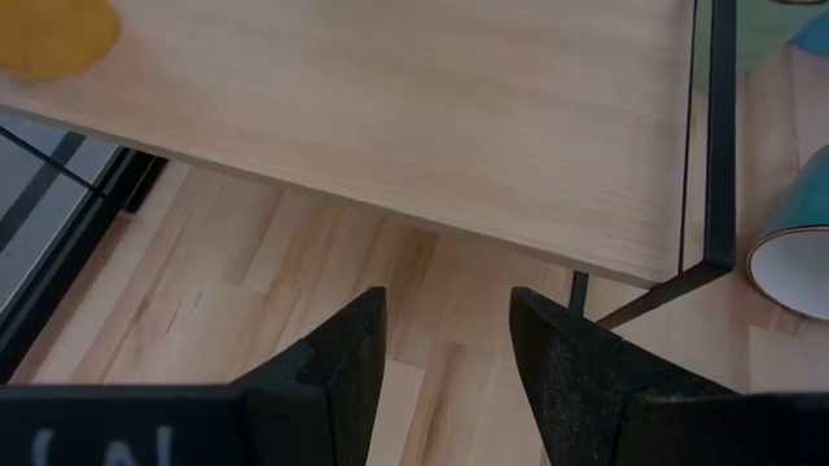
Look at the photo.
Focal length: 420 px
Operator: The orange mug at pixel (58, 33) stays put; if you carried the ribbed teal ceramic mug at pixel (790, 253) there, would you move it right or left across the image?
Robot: left
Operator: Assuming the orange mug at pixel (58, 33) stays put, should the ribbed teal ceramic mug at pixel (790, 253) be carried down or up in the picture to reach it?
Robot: up
